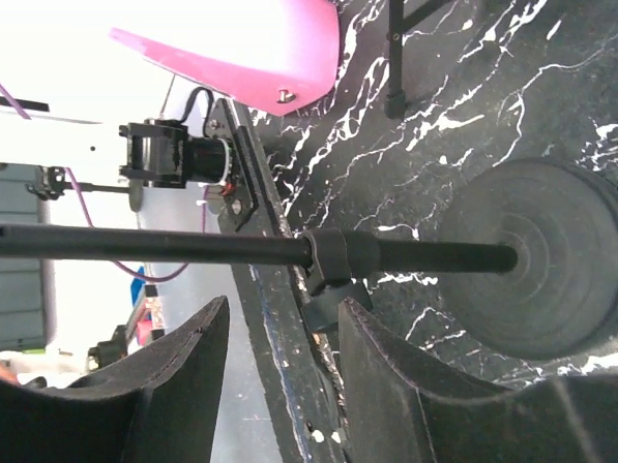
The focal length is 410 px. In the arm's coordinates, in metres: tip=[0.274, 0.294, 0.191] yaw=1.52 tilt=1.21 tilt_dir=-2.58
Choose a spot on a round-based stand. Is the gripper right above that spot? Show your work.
Round-based stand: at (550, 309)
Where the gripper would land: (327, 302)
Offset right in the image ≈ 0.021 m
Offset up in the image ≈ -0.011 m
Image right, in the arm's axes = (cos(yaw), sin(yaw)) = (cos(1.52), sin(1.52)) = (0.051, 0.999)
Image up, in the arm's axes = (-sin(yaw), cos(yaw)) = (-0.999, 0.051)
Move = offset right · image right + offset up · image up = 0.021 · (0.051, 0.999) + (-0.011) · (-0.999, 0.051) = (0.012, 0.020) m
Goal = tip + move = (0.274, 0.294) + (0.012, 0.020) = (0.286, 0.314) m
Length of the move = √(0.012² + 0.020²) = 0.023 m
Lined up (within 0.02 m)? 0.023 ≥ 0.02, so no
